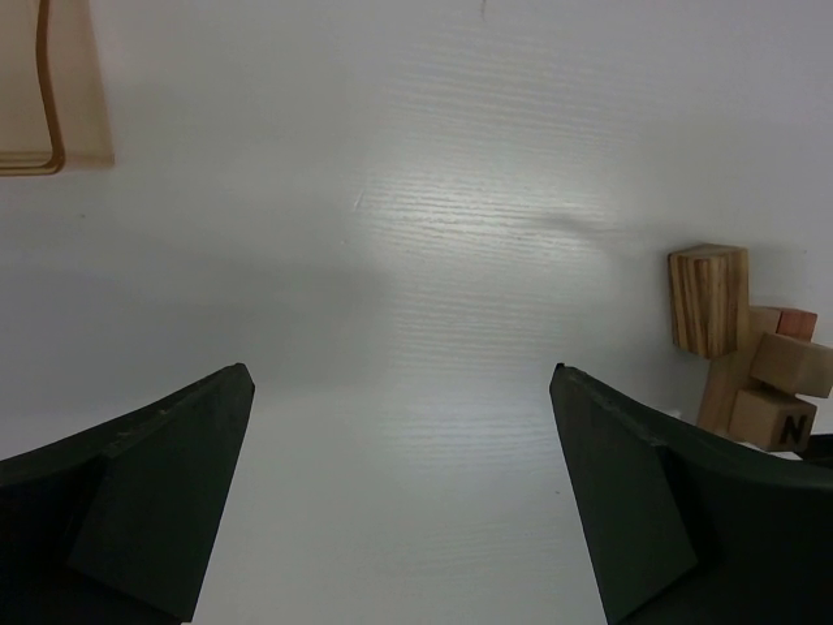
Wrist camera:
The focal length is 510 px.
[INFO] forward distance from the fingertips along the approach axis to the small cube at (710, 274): 11.3 cm
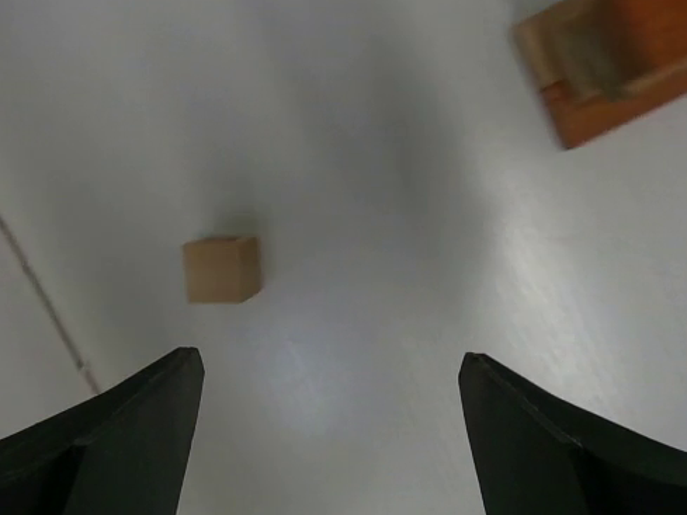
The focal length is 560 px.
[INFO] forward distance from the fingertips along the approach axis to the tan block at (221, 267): 10.6 cm
